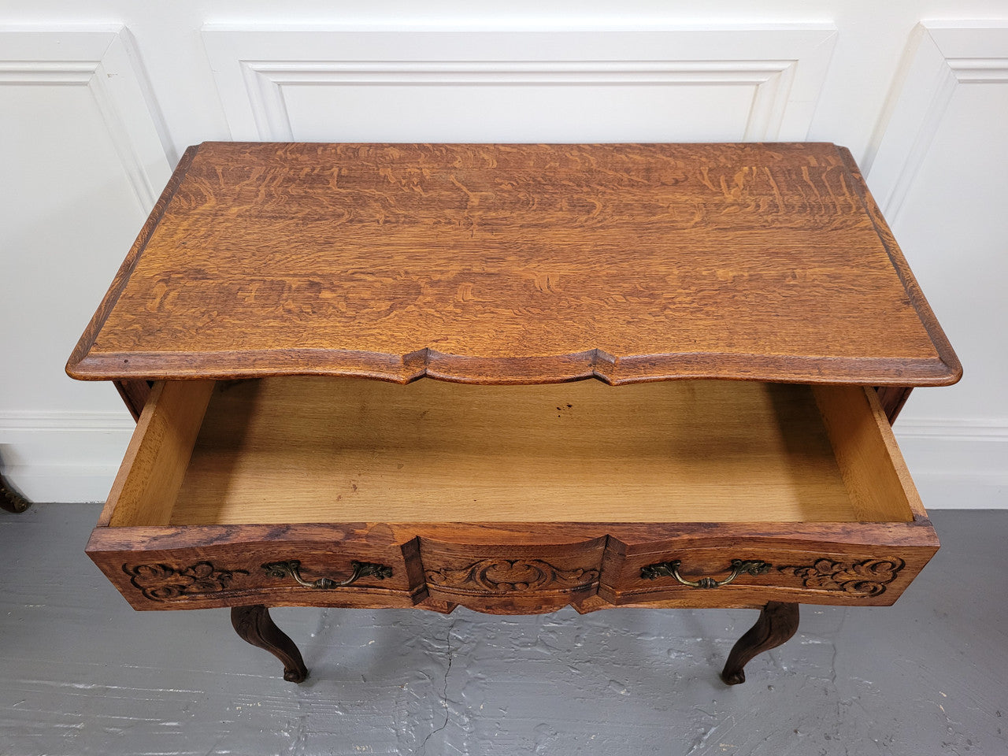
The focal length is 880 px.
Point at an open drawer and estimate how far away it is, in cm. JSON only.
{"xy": [511, 498], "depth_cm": 101.6}
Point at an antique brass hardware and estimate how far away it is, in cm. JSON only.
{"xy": [704, 580], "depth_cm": 91.5}
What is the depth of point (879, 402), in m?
0.955
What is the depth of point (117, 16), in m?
1.034
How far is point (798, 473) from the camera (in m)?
1.034
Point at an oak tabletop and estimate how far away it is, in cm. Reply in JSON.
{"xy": [514, 269], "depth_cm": 93.6}
